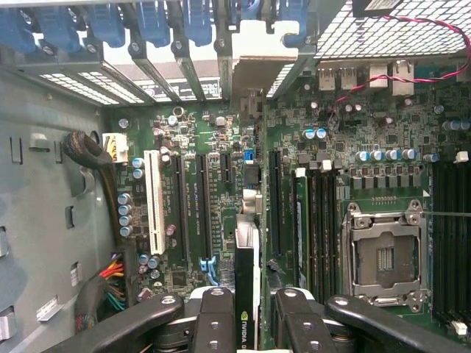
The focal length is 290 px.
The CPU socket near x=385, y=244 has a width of 7.3 centimeters.
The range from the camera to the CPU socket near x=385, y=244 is 25.2 centimeters.
